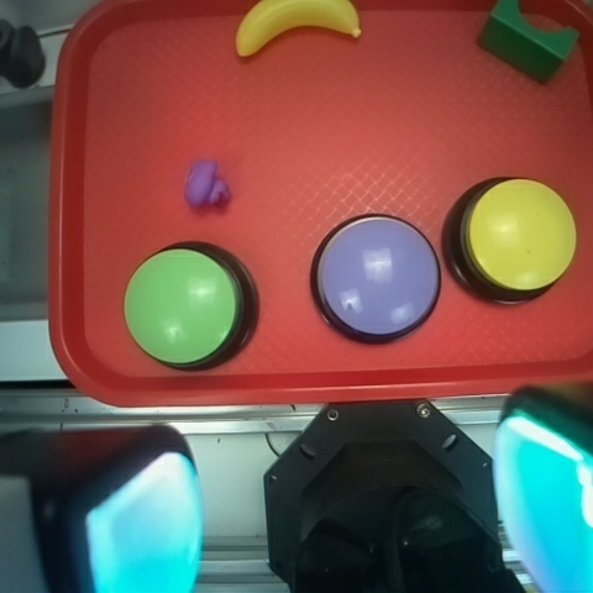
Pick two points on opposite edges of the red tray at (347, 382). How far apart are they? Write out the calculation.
Physical size ≈ 25.4 cm
Edge pixels: (347, 38), (347, 399)
Apparent size = 399 - 38 = 361 px
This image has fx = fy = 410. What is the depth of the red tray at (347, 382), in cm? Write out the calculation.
Depth = focal length * physical size / apparent size = 410 * 25.4 / 361 = 28.8 cm
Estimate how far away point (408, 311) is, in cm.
24.7
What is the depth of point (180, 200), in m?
0.280
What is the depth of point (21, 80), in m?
0.281
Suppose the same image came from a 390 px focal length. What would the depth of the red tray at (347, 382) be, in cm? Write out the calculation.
Depth = focal length * physical size / apparent size = 390 * 25.4 / 361 = 27.4 cm
